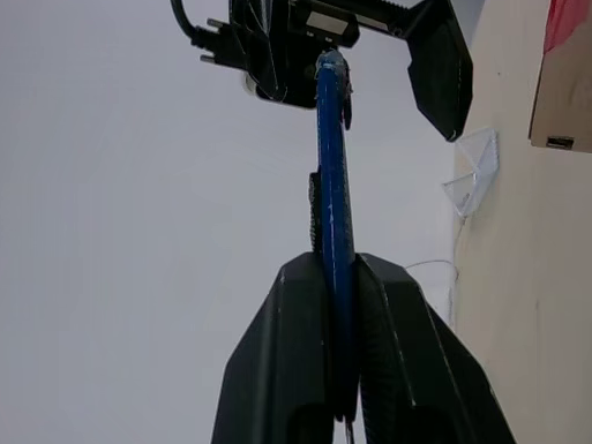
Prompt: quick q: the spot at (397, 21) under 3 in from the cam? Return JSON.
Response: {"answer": false}

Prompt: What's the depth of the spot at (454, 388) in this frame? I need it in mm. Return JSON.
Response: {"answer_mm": 61}

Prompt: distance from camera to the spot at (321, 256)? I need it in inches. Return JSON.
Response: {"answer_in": 3.6}

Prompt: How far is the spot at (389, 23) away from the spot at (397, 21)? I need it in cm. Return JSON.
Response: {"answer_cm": 0.4}

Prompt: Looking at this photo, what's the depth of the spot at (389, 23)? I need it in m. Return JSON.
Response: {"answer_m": 0.201}

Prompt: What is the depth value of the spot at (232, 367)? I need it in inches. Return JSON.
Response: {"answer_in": 2.6}

